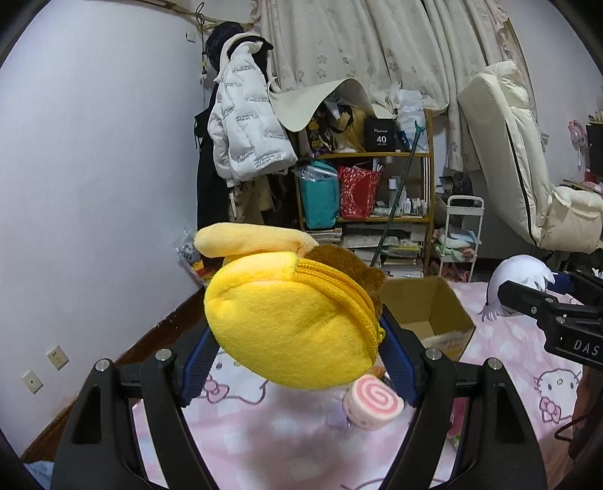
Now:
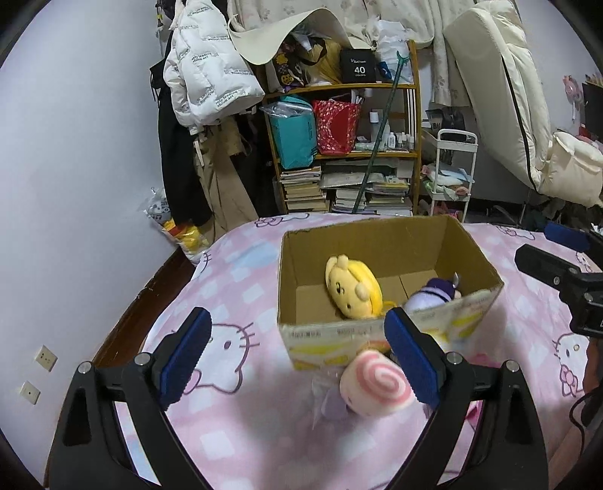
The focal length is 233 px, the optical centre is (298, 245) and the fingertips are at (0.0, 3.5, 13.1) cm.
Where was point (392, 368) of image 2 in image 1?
[384, 388]
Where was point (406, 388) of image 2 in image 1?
[394, 402]
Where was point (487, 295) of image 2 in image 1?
[460, 335]
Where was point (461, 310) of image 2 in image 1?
[440, 345]
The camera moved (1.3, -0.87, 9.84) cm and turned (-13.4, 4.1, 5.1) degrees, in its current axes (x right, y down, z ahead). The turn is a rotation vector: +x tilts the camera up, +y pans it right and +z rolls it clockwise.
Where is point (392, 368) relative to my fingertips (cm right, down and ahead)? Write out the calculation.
Match in image 1: (384, 388)
Lens distortion: too large to triangulate
Depth by eye ≈ 19.9 cm
Right of the camera ≈ 9.6 cm
Down from the camera ≈ 12.5 cm
From the fingertips = (right, down, depth) − fingertips = (9.6, 12.5, 19.9) − (0.0, 3.5, 13.1) = (9.6, 9.0, 6.8) cm
Is that point where the fingertips would close? no
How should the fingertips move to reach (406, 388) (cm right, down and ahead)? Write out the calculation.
Match in image 1: (394, 402)
Lens distortion: too large to triangulate
Depth by eye ≈ 18.1 cm
Right of the camera ≈ 10.8 cm
Down from the camera ≈ 14.3 cm
From the fingertips = (right, down, depth) − fingertips = (10.8, 14.3, 18.1) − (0.0, 3.5, 13.1) = (10.8, 10.8, 5.0) cm
Is that point where the fingertips would close? no
